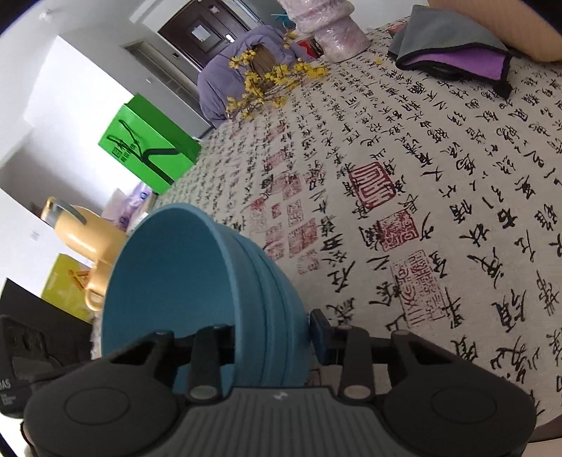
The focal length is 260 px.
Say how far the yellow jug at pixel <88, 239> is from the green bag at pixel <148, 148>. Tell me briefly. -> 33.7 cm
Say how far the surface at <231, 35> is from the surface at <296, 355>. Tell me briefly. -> 508.1 cm
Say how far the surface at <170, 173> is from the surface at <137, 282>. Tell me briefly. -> 60.8 cm
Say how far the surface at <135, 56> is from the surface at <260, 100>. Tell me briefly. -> 359.1 cm
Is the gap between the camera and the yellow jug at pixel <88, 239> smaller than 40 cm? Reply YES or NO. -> NO
